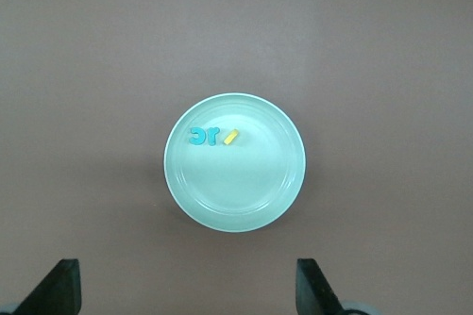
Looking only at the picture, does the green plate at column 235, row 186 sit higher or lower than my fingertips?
In the picture, the green plate at column 235, row 186 appears higher than the fingertips.
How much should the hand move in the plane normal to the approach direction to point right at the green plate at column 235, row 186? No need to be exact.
Go 4 centimetres right and 5 centimetres down.
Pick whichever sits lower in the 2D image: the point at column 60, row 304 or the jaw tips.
The point at column 60, row 304 is lower in the 2D image.
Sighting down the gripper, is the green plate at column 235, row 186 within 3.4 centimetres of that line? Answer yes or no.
No.
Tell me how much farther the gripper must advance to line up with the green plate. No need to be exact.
Something like 37 centimetres.
